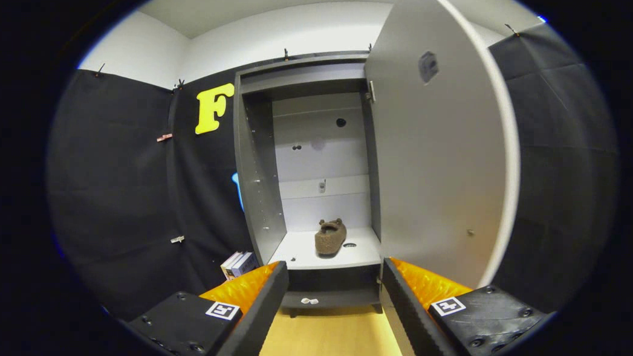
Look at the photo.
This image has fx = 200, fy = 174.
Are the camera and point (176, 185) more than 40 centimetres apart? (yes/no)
Yes
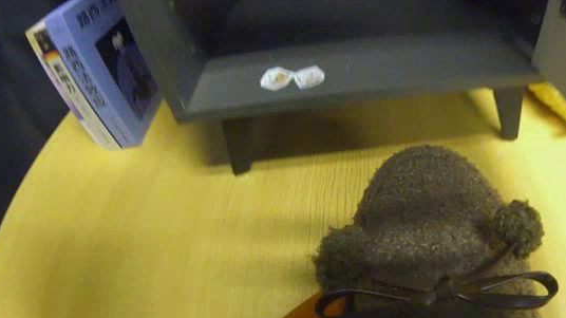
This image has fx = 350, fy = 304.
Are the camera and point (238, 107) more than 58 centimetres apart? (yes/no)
No
